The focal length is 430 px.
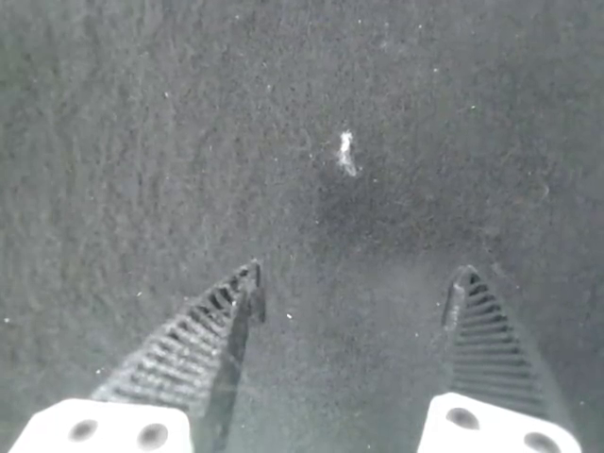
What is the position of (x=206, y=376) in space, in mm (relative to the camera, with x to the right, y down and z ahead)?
(-19, 32, 89)

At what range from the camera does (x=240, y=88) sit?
0.14 meters

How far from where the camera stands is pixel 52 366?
15.8cm

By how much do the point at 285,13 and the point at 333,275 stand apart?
3.48 inches

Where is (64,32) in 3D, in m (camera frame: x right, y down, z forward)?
(-0.076, -0.062, 0.140)

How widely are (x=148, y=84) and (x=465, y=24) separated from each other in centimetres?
10.4

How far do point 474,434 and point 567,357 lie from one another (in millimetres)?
106

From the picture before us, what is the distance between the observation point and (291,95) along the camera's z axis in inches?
5.57

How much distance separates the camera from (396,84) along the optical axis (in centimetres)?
14.0

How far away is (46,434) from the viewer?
72 mm

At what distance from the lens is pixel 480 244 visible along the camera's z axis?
14.8 cm

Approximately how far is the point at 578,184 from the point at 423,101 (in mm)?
59

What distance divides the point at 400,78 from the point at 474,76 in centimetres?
2.4

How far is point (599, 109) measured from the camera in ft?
0.46

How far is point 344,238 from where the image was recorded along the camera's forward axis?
5.87 inches

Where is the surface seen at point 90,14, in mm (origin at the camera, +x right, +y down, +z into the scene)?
(-67, -67, 139)

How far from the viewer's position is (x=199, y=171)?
0.15 m

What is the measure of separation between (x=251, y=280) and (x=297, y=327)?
0.147ft
